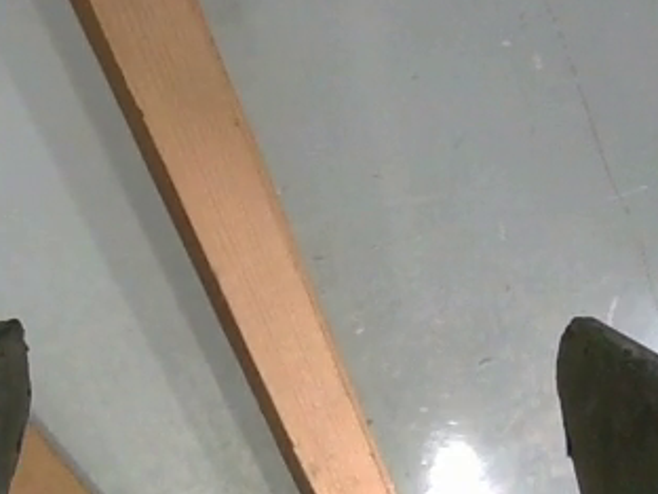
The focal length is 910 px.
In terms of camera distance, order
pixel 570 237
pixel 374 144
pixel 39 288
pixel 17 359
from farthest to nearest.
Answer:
pixel 570 237 > pixel 374 144 > pixel 39 288 > pixel 17 359

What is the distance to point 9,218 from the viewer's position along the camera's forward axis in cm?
16.3

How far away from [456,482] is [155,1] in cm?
14.3

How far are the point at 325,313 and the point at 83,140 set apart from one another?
0.07 m

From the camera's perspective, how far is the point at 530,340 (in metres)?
0.23

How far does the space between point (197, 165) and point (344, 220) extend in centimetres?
4.1

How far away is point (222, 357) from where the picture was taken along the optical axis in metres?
0.19

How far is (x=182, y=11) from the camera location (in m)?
0.15

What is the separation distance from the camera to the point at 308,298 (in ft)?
0.60

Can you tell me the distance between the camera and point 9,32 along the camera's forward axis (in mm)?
153

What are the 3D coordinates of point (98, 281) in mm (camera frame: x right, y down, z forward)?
(-45, 7, 174)

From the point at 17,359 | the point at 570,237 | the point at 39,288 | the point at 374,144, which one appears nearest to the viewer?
the point at 17,359

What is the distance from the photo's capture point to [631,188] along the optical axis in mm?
226

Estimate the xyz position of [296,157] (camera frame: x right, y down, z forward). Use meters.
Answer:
(-0.007, -0.018, 0.184)

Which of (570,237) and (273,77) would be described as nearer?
(273,77)

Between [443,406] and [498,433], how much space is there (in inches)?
0.81

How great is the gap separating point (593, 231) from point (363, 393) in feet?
0.23

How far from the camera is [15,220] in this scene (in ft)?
0.54

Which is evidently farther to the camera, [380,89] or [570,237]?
[570,237]

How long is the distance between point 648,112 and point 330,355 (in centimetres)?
9.9

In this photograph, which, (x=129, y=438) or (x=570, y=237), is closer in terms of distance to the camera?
(x=129, y=438)

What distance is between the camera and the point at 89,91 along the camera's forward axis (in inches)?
6.38

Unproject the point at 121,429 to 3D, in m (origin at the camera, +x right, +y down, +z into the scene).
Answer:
(-0.043, 0.037, 0.185)
